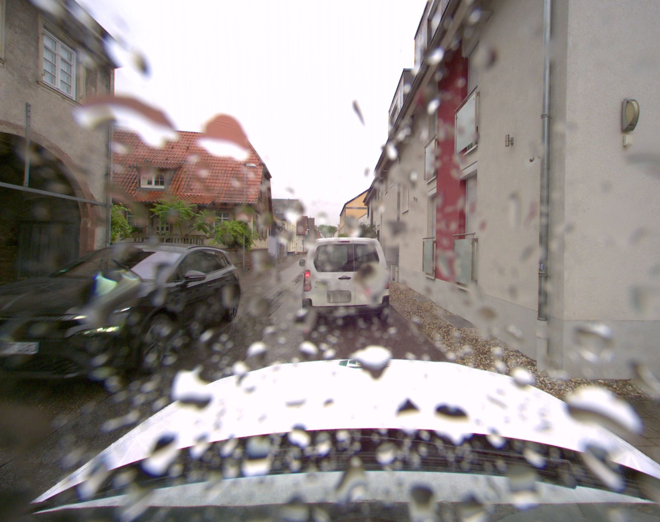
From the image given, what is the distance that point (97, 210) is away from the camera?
924 centimetres

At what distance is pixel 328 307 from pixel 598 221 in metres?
4.34

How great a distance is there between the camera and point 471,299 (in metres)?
5.95

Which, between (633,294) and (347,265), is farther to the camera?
(347,265)

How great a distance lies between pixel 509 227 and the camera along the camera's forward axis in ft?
14.8

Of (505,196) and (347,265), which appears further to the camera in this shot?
(347,265)

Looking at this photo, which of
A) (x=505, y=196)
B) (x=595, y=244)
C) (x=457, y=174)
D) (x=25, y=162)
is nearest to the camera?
(x=595, y=244)

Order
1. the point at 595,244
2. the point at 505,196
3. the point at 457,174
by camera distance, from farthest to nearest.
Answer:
the point at 457,174 > the point at 505,196 > the point at 595,244

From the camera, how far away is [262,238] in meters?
24.7

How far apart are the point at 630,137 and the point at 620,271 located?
1.65 metres

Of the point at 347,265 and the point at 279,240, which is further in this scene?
the point at 279,240

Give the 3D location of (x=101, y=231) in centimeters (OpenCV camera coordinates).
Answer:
(-659, -87, 948)

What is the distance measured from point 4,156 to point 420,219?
12.0 metres

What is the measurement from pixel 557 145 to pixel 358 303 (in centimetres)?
400

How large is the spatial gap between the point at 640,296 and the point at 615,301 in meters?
0.35

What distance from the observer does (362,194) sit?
176 feet

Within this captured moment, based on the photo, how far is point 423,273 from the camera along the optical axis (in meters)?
9.45

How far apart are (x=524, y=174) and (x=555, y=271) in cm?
150

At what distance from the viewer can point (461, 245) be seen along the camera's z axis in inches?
246

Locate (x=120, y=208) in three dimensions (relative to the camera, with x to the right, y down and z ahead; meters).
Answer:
(-6.69, -1.71, 10.40)

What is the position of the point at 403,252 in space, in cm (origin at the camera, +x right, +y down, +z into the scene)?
(319, -35, 1255)

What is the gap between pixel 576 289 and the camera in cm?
341

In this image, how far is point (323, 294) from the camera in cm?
588
